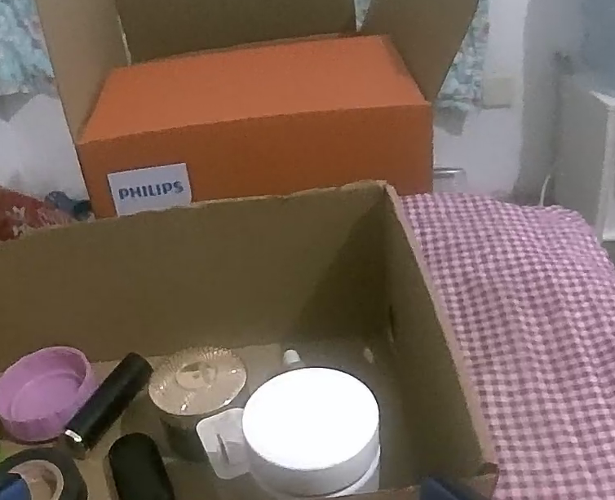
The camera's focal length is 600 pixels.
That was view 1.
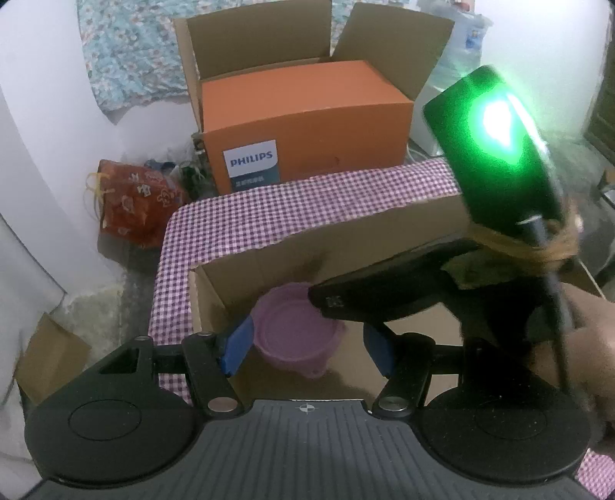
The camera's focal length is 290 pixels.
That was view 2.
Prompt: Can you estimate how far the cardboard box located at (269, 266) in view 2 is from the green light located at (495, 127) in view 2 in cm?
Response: 17.9 cm

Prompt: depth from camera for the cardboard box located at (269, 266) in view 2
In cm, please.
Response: 22.0 cm

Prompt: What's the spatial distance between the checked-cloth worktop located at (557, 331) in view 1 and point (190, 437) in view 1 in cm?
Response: 25.8 cm

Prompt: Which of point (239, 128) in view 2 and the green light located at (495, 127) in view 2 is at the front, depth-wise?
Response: The green light located at (495, 127) in view 2

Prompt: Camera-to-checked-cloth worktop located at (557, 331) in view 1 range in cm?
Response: 40.0 cm

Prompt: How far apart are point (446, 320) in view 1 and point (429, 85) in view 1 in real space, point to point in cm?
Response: 51.9 cm

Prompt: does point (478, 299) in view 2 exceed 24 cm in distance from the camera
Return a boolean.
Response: False

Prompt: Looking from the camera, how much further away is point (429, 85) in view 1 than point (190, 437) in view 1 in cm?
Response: 38.9 cm

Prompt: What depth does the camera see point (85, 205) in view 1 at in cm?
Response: 140.3 cm

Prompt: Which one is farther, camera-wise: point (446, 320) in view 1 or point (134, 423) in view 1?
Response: Point (134, 423) in view 1

